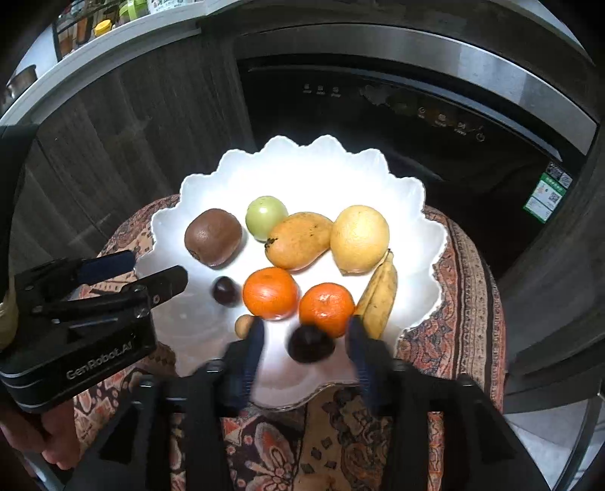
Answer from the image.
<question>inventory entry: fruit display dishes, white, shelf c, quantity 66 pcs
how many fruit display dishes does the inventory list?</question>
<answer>the inventory lists 66 pcs of fruit display dishes.</answer>
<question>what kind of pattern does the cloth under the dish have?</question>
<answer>it has an ornate floral and paisley-like pattern in reds, browns and creams.</answer>
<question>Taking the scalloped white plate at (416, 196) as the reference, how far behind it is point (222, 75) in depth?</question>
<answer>6.2 inches</answer>
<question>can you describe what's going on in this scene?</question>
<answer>a black gripper is reaching toward a wavy-edged white dish holding an assortment of fruit. the dish sits on a patterned cloth, with dark grey cabinets and a black built-in appliance behind it. a person's hand is partly visible at the lower left.</answer>
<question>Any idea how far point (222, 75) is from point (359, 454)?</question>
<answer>25.1 inches</answer>
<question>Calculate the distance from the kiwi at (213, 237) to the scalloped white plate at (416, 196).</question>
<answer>8.0 inches</answer>
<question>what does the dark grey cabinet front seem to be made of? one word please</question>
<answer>wood</answer>
